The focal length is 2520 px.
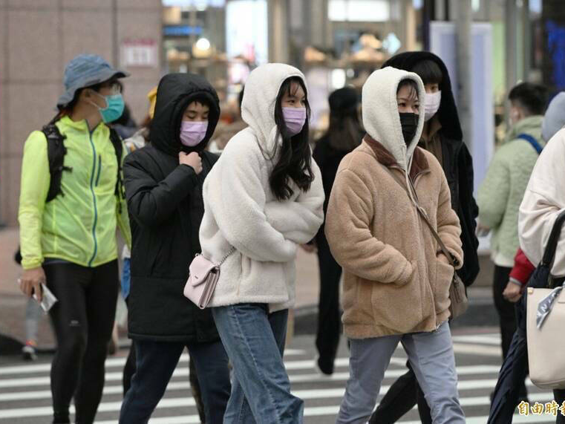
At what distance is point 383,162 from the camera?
10695 mm

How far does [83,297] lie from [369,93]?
9.36ft

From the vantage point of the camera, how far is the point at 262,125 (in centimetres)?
1006

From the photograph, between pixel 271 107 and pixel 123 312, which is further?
pixel 123 312

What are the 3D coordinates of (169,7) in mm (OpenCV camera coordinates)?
(-1898, -3447, 42316)

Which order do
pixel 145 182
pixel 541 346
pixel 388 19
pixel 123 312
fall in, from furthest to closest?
pixel 388 19, pixel 123 312, pixel 145 182, pixel 541 346

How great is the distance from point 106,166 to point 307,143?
10.9ft

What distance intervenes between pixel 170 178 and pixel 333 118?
6.96 metres

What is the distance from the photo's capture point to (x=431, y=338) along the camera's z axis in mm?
10741

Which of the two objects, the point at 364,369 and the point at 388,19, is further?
the point at 388,19

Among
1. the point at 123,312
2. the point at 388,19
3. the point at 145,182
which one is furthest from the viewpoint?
the point at 388,19

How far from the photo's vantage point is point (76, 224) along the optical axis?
1320 centimetres

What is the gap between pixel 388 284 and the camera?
34.6 ft

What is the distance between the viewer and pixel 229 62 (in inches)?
1855

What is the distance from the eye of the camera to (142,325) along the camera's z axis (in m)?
11.0

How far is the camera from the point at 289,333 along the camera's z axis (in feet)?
54.0

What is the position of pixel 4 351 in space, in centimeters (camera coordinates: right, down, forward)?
(-235, 118, 2127)

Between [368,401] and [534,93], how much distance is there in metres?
6.05

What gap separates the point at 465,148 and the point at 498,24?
98.6 ft

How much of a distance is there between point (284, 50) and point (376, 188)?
38.0 metres

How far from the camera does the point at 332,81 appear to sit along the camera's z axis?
161ft

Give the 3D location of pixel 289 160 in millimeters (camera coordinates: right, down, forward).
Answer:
(29, -203, 9992)
